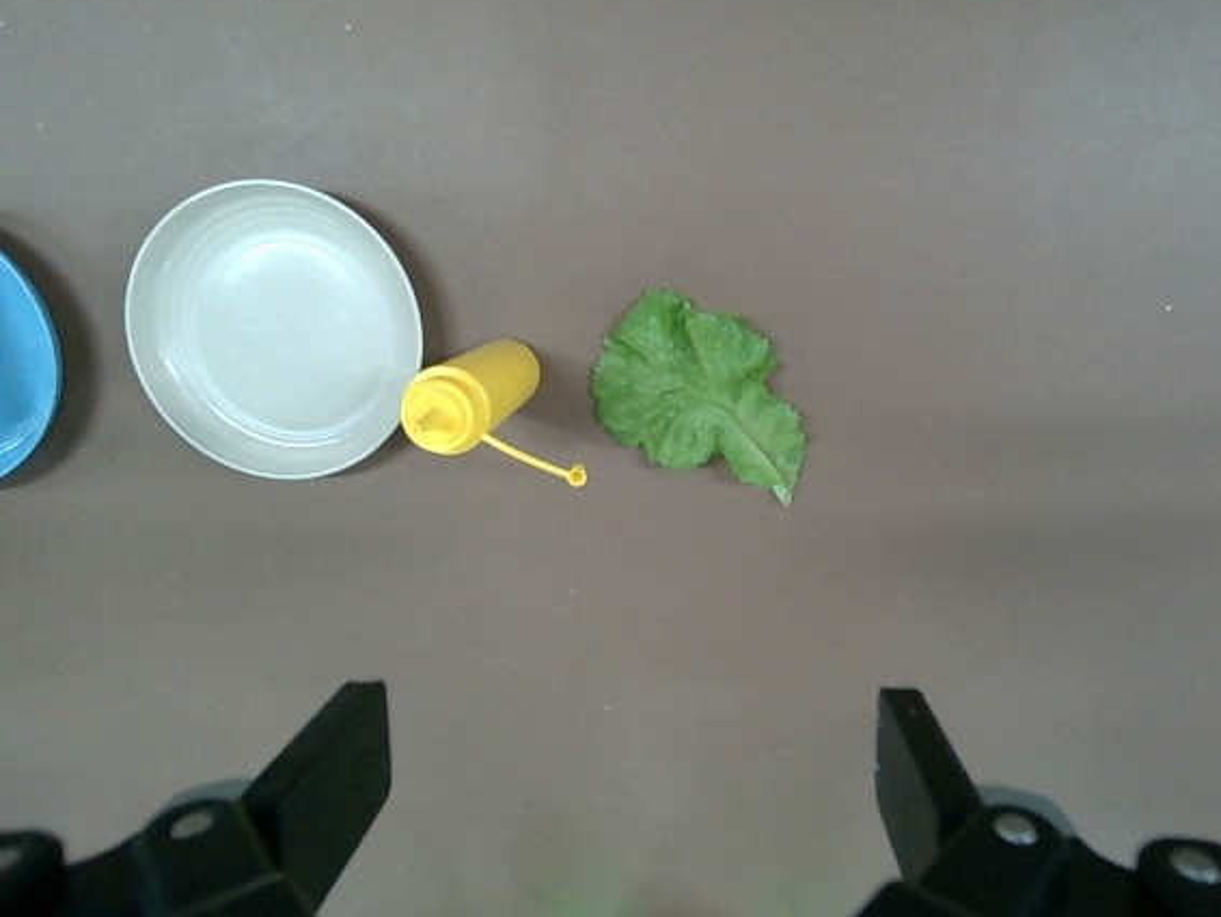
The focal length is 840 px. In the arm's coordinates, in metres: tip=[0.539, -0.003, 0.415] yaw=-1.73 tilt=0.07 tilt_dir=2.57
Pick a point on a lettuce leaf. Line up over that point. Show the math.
Lettuce leaf: at (678, 382)
Where the gripper would land: (689, 385)
Error right in the picture ≈ -0.007 m
Error up in the picture ≈ 0.002 m
Picture right, in the arm's axes = (cos(yaw), sin(yaw)) = (cos(-1.73), sin(-1.73)) = (-0.159, -0.987)
Picture up, in the arm's axes = (-sin(yaw), cos(yaw)) = (0.987, -0.159)
Move = error right * picture right + error up * picture up = -0.007 * (-0.159, -0.987) + 0.002 * (0.987, -0.159) = (0.003, 0.007) m
Goal = tip + move = (0.539, -0.003) + (0.003, 0.007) = (0.542, 0.004) m
Length of the move = sqrt(0.003^2 + 0.007^2) = 0.008 m
Lined up before the move (within 0.02 m)? 0.008 < 0.02, so yes
